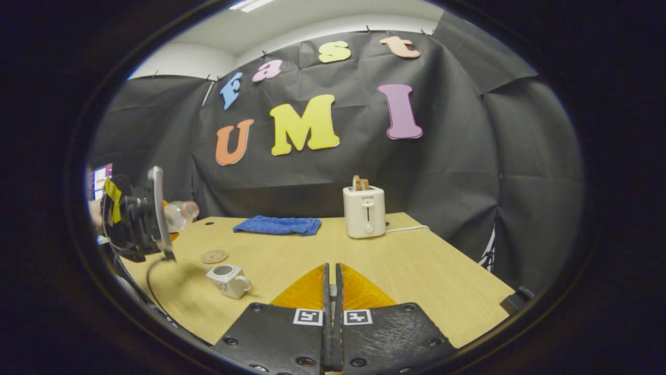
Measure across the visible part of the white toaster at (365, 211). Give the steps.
Physical span ≈ 12.8 cm
Opposite edges: (344, 213), (384, 210)
Apparent span = √((384 − 344)² + (213 − 210)²) = 40 px
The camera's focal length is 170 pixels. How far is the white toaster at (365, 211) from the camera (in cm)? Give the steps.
Depth = focal length × physical span / apparent span = 170 × 12.8 / 40 = 54.4 cm
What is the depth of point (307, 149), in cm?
77.3
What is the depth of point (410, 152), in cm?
64.5
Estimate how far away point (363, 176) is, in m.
0.72
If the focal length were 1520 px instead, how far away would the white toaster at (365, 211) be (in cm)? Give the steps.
Depth = focal length × physical span / apparent span = 1520 × 12.8 / 40 = 486.4 cm
